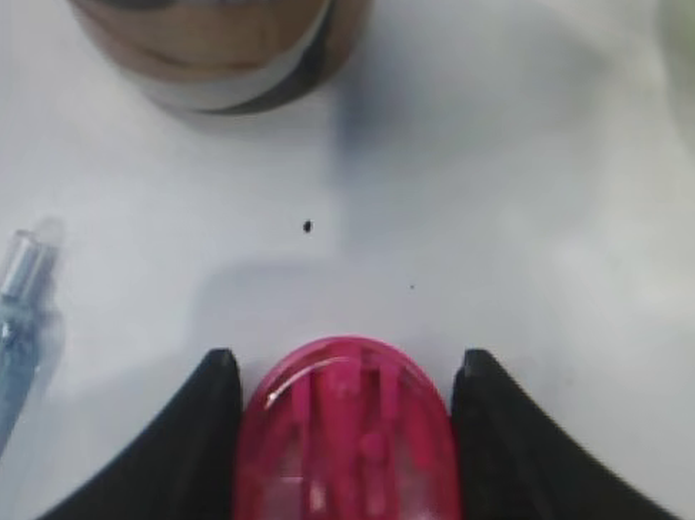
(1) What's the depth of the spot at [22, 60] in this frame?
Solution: 0.137 m
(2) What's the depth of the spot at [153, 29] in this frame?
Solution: 0.100 m
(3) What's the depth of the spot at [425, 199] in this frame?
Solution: 0.141 m
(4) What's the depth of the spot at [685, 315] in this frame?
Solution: 0.142 m
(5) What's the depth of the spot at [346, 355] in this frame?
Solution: 0.117 m
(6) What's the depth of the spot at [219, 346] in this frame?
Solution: 0.132 m
